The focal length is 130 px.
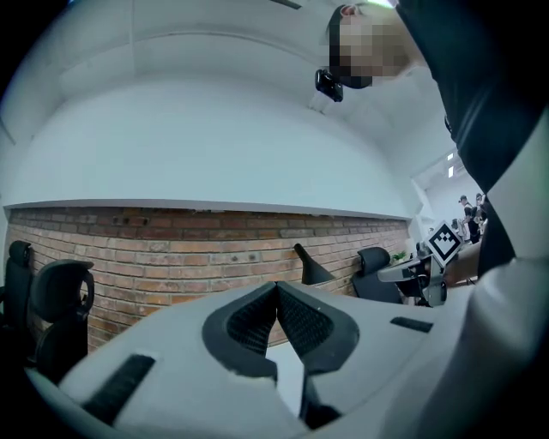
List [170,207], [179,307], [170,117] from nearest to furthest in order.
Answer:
[179,307], [170,207], [170,117]

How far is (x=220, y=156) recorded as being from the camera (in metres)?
0.58

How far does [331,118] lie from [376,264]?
175.7 centimetres

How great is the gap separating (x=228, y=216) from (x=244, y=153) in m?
0.34

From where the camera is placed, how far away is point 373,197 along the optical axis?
1.03 metres

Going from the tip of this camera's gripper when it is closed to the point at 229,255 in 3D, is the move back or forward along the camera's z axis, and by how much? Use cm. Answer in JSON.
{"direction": "forward", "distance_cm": 47.0}

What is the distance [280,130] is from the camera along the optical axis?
0.83 m

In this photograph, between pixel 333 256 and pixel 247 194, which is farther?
pixel 333 256

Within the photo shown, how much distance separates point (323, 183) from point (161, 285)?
1034mm

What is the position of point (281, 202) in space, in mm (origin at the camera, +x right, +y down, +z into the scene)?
(36, -82, 617)

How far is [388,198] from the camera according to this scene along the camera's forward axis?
119.5 centimetres

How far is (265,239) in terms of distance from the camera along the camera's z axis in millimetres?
673

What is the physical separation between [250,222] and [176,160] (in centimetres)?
47.9

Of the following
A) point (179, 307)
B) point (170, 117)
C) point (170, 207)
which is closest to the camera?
point (179, 307)

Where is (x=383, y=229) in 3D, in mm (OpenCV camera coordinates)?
(1224, 108, 1194)

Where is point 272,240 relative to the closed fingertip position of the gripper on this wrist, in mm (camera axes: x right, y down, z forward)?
(-18, 58, 574)

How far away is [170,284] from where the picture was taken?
44.0cm

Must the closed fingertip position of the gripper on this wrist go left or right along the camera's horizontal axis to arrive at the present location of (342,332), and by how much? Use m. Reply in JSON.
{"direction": "right", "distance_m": 0.023}

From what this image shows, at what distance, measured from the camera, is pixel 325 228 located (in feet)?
2.80

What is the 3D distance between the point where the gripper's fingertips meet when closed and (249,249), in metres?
0.54

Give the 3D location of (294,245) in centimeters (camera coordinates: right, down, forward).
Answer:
(11.3, 14.4, 70.3)

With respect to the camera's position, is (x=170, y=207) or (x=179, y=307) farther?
(x=170, y=207)

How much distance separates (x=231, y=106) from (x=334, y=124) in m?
1.26

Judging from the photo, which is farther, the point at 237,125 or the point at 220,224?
the point at 237,125

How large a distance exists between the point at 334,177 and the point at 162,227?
1.09 meters

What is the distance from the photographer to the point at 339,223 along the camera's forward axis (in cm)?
92.3

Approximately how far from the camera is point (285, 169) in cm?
70.3
